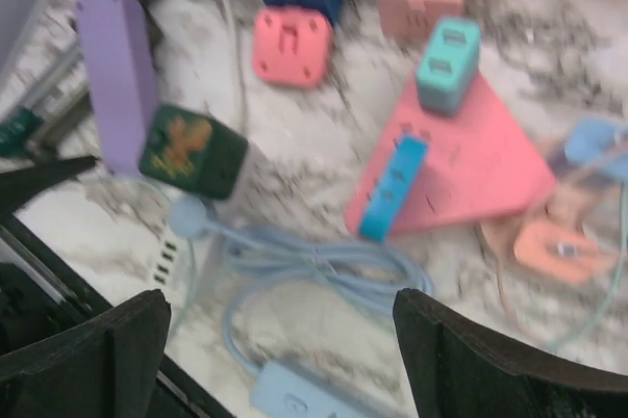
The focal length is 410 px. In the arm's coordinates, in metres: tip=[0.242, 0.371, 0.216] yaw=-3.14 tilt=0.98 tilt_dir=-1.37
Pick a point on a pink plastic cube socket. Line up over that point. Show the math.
Pink plastic cube socket: pixel (293, 36)
Where the gripper would land: (358, 286)
Error right in the image ≈ -0.045 m
Error up in the image ≈ 0.206 m
Image right, in the arm's axes = (cos(yaw), sin(yaw)) = (cos(-3.14), sin(-3.14)) = (-1.000, -0.002)
Image up, in the arm's axes = (-sin(yaw), cos(yaw)) = (0.002, -1.000)
Move = error right * image right + error up * image up = -0.045 * (-1.000, -0.002) + 0.206 * (0.002, -1.000) = (0.045, -0.206) m
Target = tip + move = (0.242, 0.371) + (0.045, -0.206) = (0.287, 0.165) m
Distance to move = sqrt(0.045^2 + (-0.206)^2) = 0.211 m
Lined up already (within 0.02 m)? 0.211 >= 0.02, so no
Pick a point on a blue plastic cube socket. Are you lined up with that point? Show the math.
Blue plastic cube socket: pixel (448, 66)
Where the gripper would land: (358, 286)
Error right in the image ≈ 0.068 m
Error up in the image ≈ 0.127 m
Image right, in the arm's axes = (cos(yaw), sin(yaw)) = (cos(-3.14), sin(-3.14)) = (-1.000, -0.002)
Image up, in the arm's axes = (-sin(yaw), cos(yaw)) = (0.002, -1.000)
Move = error right * image right + error up * image up = 0.068 * (-1.000, -0.002) + 0.127 * (0.002, -1.000) = (-0.068, -0.127) m
Target = tip + move = (0.242, 0.371) + (-0.068, -0.127) = (0.174, 0.244) m
Distance to move = sqrt((-0.068)^2 + (-0.127)^2) = 0.144 m
Lined up (within 0.02 m)? 0.144 >= 0.02, so no
